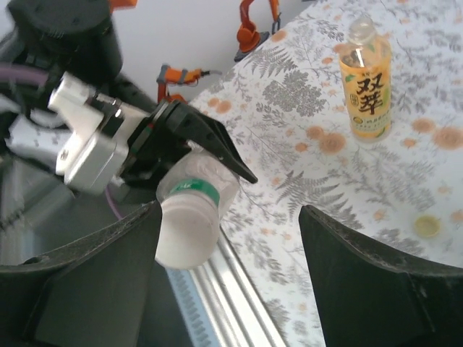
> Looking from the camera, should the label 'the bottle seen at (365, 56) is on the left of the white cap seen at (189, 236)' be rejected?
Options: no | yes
yes
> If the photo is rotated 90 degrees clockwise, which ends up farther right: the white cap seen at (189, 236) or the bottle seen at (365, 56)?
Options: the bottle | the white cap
the bottle
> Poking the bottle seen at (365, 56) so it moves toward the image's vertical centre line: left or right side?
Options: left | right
right
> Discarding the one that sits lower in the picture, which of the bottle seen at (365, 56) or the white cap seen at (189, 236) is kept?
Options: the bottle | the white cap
the bottle
